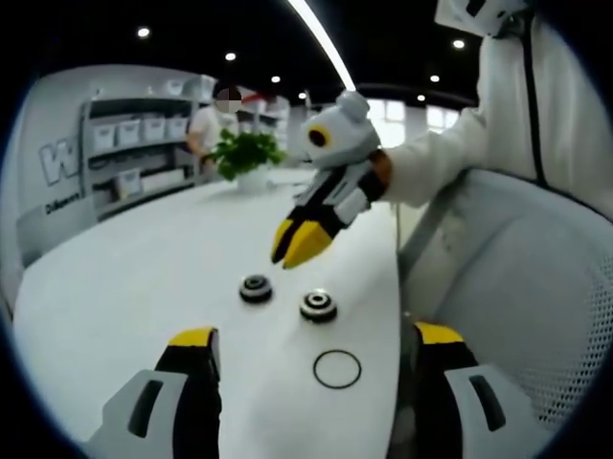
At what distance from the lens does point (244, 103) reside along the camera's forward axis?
3081 mm

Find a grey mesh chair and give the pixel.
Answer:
(517, 286)

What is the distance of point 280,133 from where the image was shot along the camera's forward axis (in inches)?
163.56

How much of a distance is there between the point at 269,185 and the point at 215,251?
74.4cm

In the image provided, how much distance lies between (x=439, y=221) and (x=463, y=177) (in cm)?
8.6

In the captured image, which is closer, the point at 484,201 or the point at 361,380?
the point at 361,380

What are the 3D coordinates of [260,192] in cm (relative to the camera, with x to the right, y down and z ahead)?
(-23.3, -18.8, 89.3)

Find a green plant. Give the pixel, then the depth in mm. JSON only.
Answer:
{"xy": [244, 153], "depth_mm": 786}

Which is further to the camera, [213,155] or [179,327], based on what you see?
[213,155]

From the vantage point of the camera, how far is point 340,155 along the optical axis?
205 mm

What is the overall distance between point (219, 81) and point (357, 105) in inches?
154.53

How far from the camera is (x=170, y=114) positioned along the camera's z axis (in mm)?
1899

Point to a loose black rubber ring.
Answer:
[337, 369]

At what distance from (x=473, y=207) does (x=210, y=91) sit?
129.14 inches

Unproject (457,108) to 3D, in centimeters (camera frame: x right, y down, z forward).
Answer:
(376.1, -323.2, 345.0)

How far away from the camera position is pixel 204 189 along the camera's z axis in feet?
3.545

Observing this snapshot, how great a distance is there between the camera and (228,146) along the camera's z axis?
2.569 feet

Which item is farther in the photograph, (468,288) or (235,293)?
(235,293)

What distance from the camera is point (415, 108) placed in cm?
395.4

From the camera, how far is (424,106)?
150.72 inches
